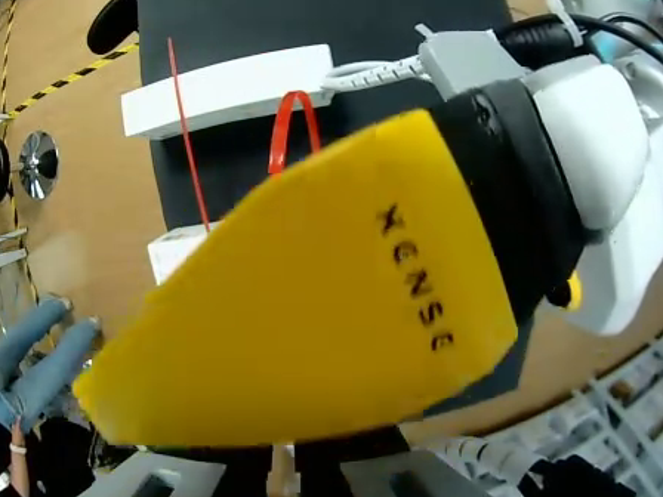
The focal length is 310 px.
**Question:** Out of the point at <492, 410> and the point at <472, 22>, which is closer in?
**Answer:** the point at <472, 22>

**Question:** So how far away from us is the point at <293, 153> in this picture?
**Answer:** approx. 460mm

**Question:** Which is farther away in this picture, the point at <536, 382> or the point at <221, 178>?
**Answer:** the point at <536, 382>

